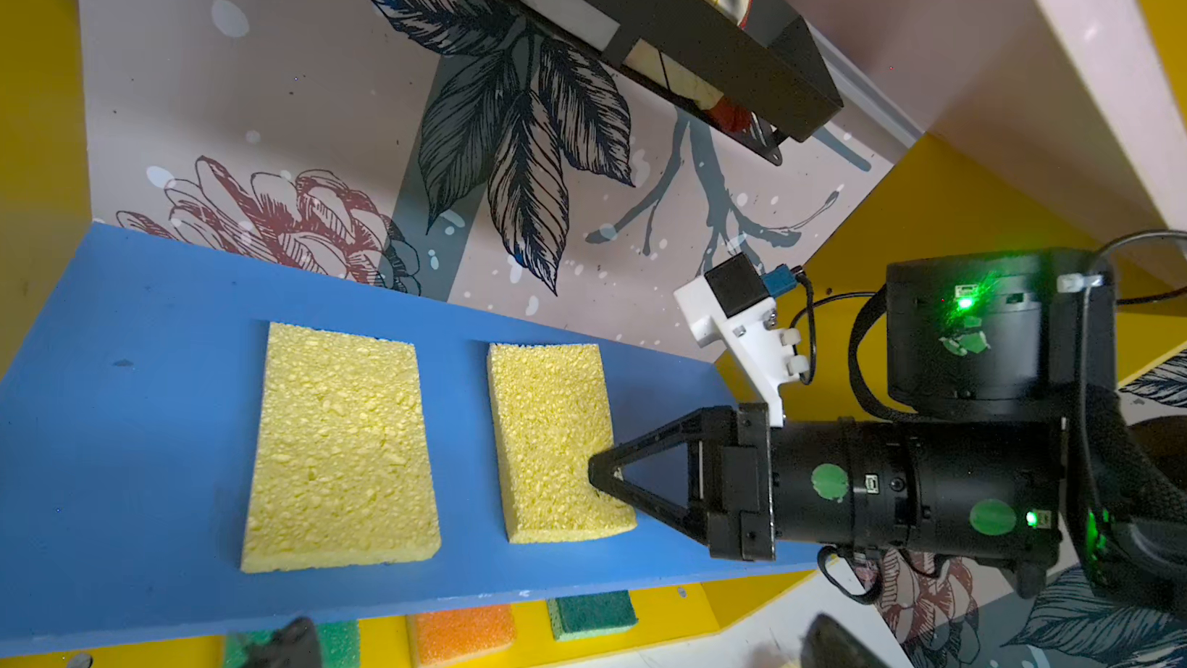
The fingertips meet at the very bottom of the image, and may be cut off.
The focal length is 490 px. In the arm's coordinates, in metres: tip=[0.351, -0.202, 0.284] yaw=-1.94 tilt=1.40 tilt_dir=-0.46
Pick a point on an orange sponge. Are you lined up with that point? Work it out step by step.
Orange sponge: pixel (461, 637)
Where the gripper would land if it went straight down: below the image
Offset right in the image: about 0.058 m
Offset up in the image: about 0.107 m
Image right, in the arm's axes = (cos(yaw), sin(yaw)) = (cos(-1.94), sin(-1.94)) = (-0.361, -0.933)
Image up, in the arm's axes = (-sin(yaw), cos(yaw)) = (0.933, -0.361)
Move = offset right * image right + offset up * image up = 0.058 * (-0.361, -0.933) + 0.107 * (0.933, -0.361) = (0.079, -0.093) m
Target = tip + move = (0.351, -0.202) + (0.079, -0.093) = (0.430, -0.295) m
Distance to move = sqrt(0.079^2 + (-0.093)^2) = 0.122 m
Lined up (within 0.02 m)? 0.122 >= 0.02, so no
